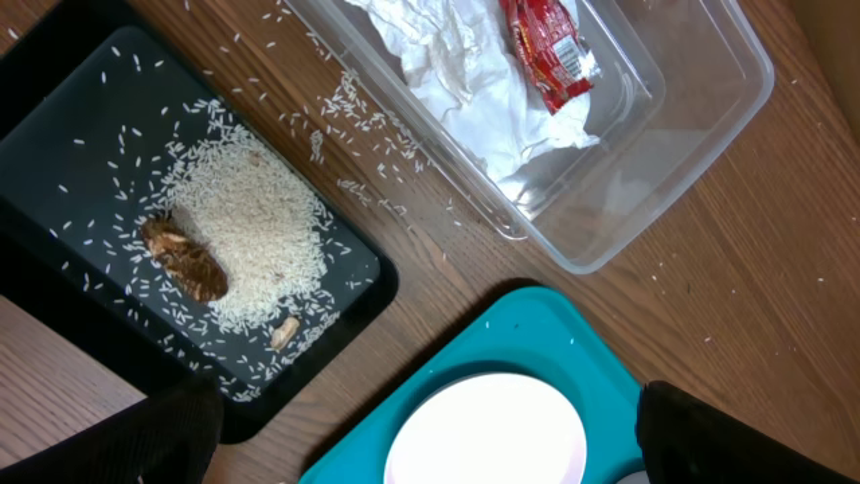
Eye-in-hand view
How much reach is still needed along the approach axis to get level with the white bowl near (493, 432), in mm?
210 mm
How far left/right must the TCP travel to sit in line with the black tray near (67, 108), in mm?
left 242 mm
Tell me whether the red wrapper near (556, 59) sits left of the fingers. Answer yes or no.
no
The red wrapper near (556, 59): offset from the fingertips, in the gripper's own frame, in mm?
right 92 mm, up 53 mm and forward 279 mm
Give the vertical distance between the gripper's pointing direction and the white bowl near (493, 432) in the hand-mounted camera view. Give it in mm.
down 256 mm
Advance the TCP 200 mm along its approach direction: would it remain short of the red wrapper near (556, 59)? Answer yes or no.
yes
